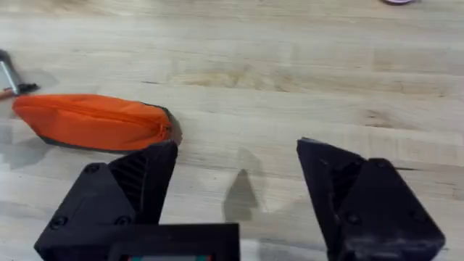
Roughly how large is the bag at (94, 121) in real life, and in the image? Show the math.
True size: about 22.6 cm
Opposite edges: (17, 113), (170, 130)
Size in pixels = sqrt((170 - 17)^2 + (130 - 113)^2) = 154 px
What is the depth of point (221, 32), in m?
0.471
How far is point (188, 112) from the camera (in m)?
0.434
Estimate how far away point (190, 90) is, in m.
0.445
